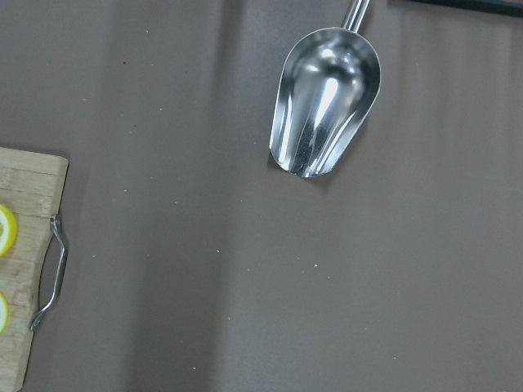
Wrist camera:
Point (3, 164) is 16 mm above the table.
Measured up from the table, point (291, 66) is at 39 mm.
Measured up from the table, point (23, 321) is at 15 mm.
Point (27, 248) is 16 mm above the table.
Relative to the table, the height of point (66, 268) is 0 mm.
